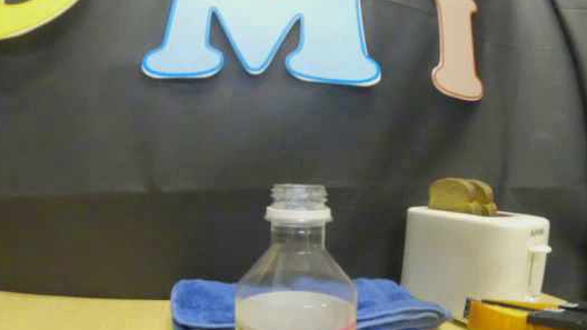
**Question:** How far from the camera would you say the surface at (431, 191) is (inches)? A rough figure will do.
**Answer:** Estimated at 20in.

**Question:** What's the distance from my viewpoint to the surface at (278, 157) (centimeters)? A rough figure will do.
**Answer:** It's roughly 50cm from the lens.

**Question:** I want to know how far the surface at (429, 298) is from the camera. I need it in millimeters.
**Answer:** I'd say 462mm.

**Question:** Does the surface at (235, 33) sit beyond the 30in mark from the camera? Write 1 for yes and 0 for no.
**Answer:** 0

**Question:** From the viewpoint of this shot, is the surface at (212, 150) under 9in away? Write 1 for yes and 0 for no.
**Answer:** 0

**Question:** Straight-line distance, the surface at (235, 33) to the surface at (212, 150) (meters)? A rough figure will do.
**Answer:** It comes to 0.21m.

